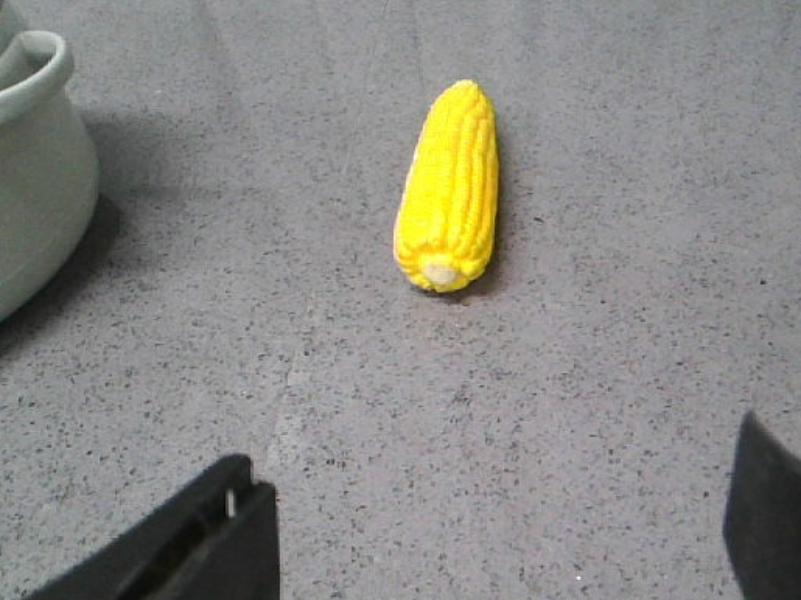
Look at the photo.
Let me know whether the corn near column 444, row 230 exceeds 30mm in width. True or false?
true
Find the distance between the corn near column 444, row 230 and the camera. (Unit: millimeters)
376
